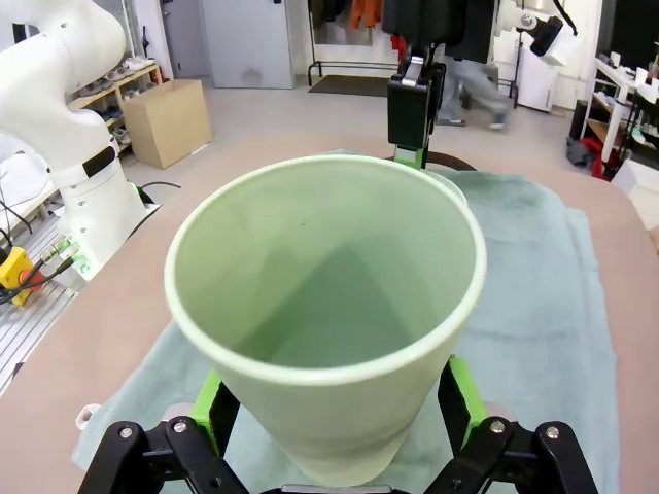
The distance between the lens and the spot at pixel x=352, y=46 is 346.2 cm.
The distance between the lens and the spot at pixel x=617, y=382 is 21.5 cm.
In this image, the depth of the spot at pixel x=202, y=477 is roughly 7.2 cm.
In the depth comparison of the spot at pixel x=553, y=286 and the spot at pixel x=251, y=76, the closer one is the spot at pixel x=553, y=286.
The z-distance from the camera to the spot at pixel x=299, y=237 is 12.8 cm.
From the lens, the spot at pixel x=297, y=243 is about 12.9 cm away.
